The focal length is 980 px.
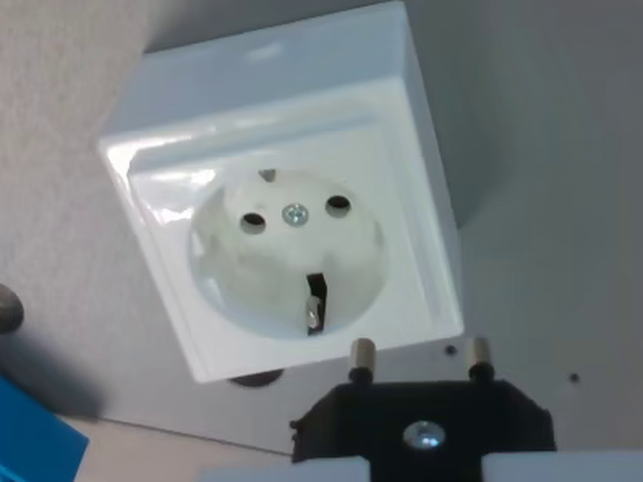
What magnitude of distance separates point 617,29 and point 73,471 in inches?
7.04

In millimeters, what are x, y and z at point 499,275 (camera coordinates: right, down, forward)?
(46, 9, 256)

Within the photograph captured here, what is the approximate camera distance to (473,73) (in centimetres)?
22.8

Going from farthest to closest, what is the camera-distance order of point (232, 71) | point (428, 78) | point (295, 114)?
1. point (428, 78)
2. point (232, 71)
3. point (295, 114)

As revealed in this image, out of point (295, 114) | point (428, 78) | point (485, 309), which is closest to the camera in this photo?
point (295, 114)

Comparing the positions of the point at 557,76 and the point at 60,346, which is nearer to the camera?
the point at 557,76

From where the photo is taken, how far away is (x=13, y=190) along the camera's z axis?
25.3 cm

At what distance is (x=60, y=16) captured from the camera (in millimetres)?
229

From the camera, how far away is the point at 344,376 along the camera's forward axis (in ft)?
0.901

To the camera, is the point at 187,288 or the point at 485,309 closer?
the point at 187,288

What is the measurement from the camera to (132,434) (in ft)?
0.953

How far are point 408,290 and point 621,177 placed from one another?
7.2cm

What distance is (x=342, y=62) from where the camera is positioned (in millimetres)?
198

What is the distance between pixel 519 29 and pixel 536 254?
0.060 metres

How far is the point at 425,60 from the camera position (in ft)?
0.747

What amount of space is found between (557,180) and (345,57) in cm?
7.0

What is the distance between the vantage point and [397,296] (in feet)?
0.663

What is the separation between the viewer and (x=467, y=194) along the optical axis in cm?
24.4

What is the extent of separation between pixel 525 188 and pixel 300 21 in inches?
2.68

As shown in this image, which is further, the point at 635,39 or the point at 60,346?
the point at 60,346

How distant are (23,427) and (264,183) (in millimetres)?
107

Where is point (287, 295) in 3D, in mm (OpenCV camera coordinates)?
(-7, 12, 219)

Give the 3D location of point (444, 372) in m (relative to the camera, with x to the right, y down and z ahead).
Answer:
(0.034, 0.036, 0.272)
